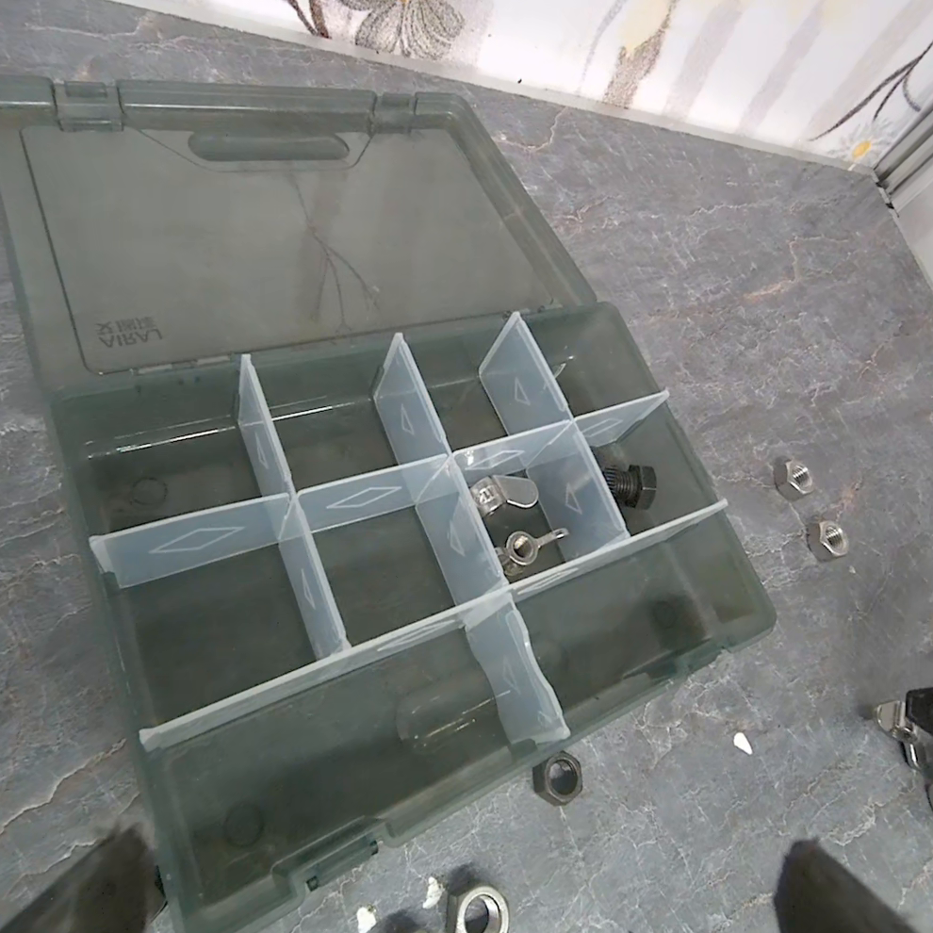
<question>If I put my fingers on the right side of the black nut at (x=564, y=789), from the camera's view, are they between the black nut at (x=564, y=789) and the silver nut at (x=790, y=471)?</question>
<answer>yes</answer>
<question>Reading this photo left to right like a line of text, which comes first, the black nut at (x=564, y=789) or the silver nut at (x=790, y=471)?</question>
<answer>the black nut</answer>
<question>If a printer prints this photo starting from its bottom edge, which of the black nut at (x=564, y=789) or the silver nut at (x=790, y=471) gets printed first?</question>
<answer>the black nut</answer>
